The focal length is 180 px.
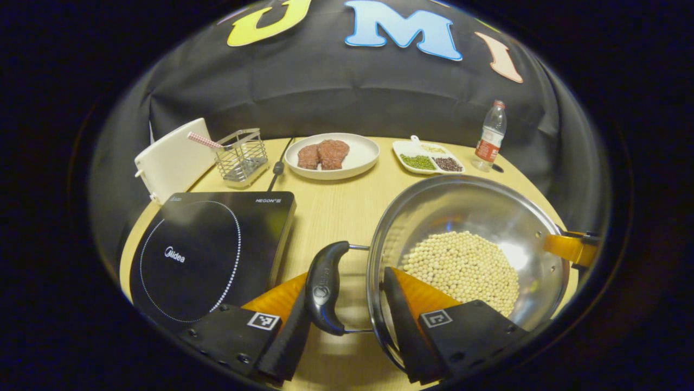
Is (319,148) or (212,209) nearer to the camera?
(212,209)

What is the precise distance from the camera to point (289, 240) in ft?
0.726

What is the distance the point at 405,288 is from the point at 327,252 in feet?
0.218

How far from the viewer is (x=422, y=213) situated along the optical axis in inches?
7.71

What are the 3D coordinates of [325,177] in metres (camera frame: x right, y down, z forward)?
(-0.040, -0.042, 0.311)

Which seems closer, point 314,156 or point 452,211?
point 452,211

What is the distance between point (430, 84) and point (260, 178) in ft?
1.743

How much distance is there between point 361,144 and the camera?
16.16 inches

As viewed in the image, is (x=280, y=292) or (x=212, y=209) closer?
(x=280, y=292)

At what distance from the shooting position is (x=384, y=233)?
0.143 meters

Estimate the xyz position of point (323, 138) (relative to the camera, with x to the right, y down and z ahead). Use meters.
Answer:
(-0.062, -0.177, 0.426)

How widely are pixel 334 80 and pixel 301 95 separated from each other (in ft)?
0.343

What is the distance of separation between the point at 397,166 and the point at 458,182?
0.181 m

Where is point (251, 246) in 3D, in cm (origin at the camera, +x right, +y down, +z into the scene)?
(-9.7, 5.6, 15.1)

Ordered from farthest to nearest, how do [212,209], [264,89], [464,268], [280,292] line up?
[264,89]
[212,209]
[464,268]
[280,292]

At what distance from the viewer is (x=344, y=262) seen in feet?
0.666

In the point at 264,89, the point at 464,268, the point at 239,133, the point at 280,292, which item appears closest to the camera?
the point at 280,292

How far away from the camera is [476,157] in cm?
35.2

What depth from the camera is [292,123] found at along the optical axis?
0.462 metres

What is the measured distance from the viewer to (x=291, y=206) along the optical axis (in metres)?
0.204

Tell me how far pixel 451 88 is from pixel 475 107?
0.372ft

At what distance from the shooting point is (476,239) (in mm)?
197

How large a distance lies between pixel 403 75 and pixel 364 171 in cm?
34.6
